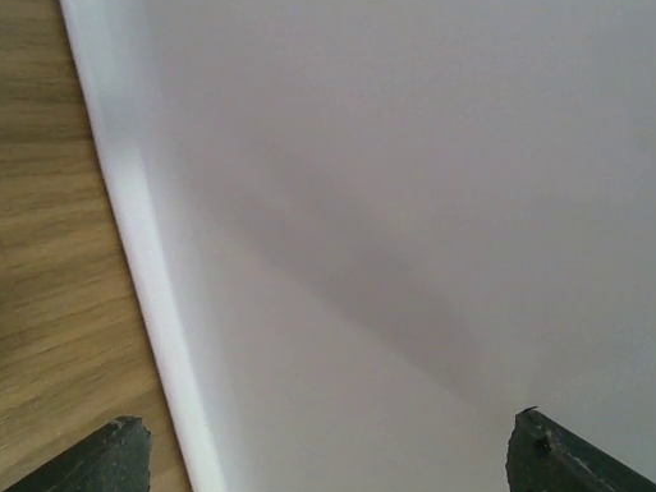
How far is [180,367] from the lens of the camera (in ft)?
0.442

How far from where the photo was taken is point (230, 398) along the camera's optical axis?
0.144 m

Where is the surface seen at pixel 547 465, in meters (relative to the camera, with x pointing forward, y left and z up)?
(0.077, -0.034, -0.034)

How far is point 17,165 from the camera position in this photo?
0.347 feet

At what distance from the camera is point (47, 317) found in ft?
0.357

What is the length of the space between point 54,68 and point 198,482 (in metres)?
0.111

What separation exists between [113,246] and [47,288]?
0.019 metres

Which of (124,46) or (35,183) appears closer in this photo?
(35,183)

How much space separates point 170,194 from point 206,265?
2.2 centimetres

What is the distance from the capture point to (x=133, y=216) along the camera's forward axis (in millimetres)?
126

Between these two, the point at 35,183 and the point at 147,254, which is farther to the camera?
the point at 147,254

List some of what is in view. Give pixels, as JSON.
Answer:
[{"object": "white wall", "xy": [429, 211]}]

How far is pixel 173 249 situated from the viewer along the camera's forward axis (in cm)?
13.6

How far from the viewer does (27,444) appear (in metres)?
0.103

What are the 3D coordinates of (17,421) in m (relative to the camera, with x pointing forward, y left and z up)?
(0.102, 0.065, -0.037)

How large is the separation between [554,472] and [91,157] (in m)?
0.116

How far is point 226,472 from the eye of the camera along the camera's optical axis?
5.65 inches
